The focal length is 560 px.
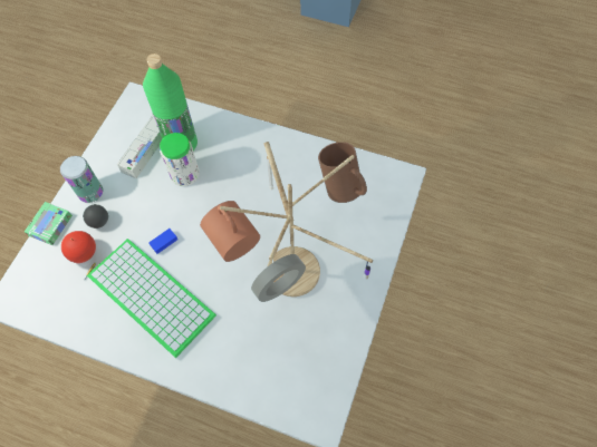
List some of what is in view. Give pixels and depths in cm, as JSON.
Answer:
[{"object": "box", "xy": [48, 223], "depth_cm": 136.8}, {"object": "mug", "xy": [344, 177], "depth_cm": 109.1}, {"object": "jar", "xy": [180, 158], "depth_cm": 134.1}]

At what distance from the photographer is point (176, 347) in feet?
4.043

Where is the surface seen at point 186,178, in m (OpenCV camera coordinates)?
(-0.282, -0.112, 1.413)

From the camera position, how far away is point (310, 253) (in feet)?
4.392

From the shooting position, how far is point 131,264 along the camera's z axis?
1.326m

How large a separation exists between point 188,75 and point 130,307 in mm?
1620

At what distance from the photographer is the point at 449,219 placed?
2.260 meters

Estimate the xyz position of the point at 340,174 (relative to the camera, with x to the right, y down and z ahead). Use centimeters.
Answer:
(8.1, -9.5, 108.3)

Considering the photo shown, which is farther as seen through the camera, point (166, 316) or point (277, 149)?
point (277, 149)

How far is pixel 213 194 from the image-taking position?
1434 millimetres

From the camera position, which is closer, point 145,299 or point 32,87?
point 145,299

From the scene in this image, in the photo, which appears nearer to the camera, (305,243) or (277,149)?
(305,243)

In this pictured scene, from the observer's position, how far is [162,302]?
1281 millimetres

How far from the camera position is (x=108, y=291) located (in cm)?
129.8

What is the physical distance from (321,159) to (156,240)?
48.5 cm

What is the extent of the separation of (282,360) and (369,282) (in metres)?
0.274

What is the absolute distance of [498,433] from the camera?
6.165ft

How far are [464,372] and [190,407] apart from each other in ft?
3.179
